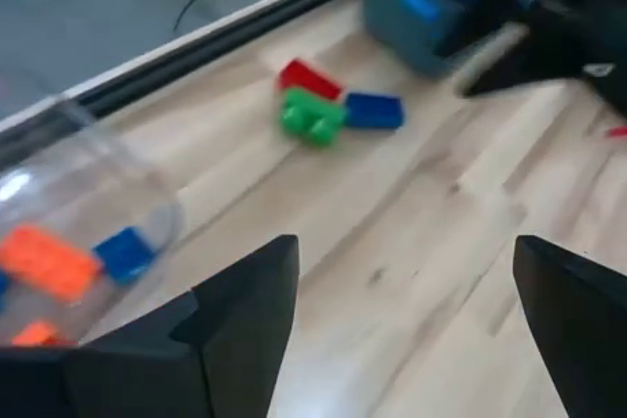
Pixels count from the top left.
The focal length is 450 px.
Euclidean distance to the gripper's fingertips: which is larger, that of the blue block near x=374, y=113 or that of the orange block near x=32, y=255? Name the object.
the blue block
Which lateral direction should the end effector move to line up with the green block near x=314, y=117?
left
With a forward move of 30 inches, do the fingertips end up beyond where they'd be level with the green block near x=314, y=117? True or false?
true
Moving the green block near x=314, y=117 toward the orange block near x=32, y=255: up or down, as seen in the picture?
down
